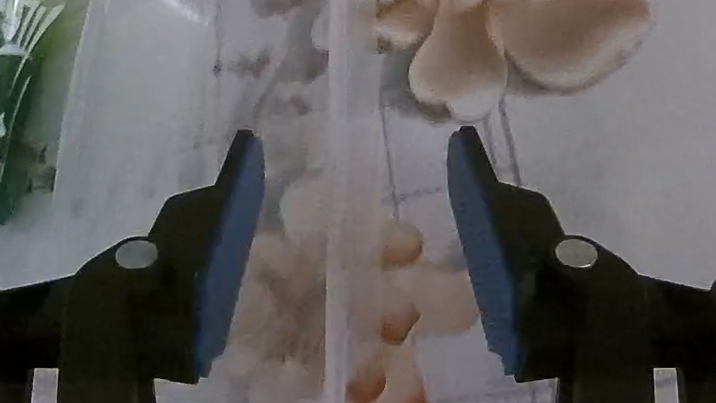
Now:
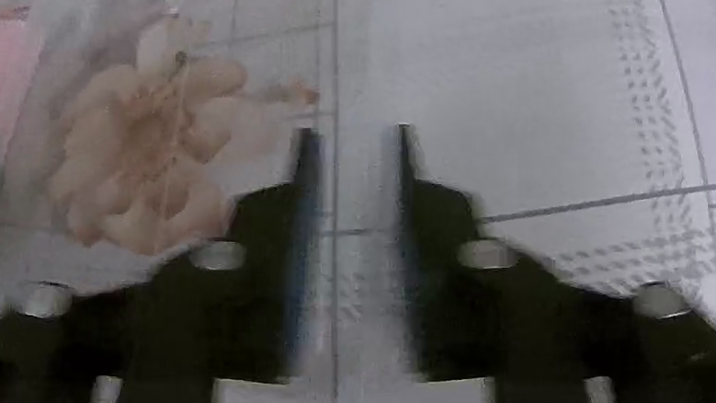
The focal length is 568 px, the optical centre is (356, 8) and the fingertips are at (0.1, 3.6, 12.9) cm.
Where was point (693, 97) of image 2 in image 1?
out of view
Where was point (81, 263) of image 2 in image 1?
out of view
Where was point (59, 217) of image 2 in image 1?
[239, 401]
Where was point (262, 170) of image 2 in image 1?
[467, 349]
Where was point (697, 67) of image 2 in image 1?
out of view
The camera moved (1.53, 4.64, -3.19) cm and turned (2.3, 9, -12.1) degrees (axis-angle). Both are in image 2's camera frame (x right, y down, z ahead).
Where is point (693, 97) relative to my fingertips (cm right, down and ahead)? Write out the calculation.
Same point in image 1: out of view, so can't triangulate
Estimated depth ≈ 13.5 cm
Right of the camera ≈ 9.3 cm
Down from the camera ≈ 2.4 cm
Offset = (right, down, depth) − fingertips = (9.3, 2.4, 13.5) − (0.1, 3.6, 12.9) = (9.2, -1.2, 0.6) cm
Between the fingers? no
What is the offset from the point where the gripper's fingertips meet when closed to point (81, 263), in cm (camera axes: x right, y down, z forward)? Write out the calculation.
Same point in image 1: out of view, so can't triangulate
Estimated depth ≈ 14.9 cm
Right of the camera ≈ -8.6 cm
Down from the camera ≈ 7.9 cm
Offset = (right, down, depth) − fingertips = (-8.6, 7.9, 14.9) − (0.1, 3.6, 12.9) = (-8.7, 4.3, 2.0) cm
Between the fingers? no
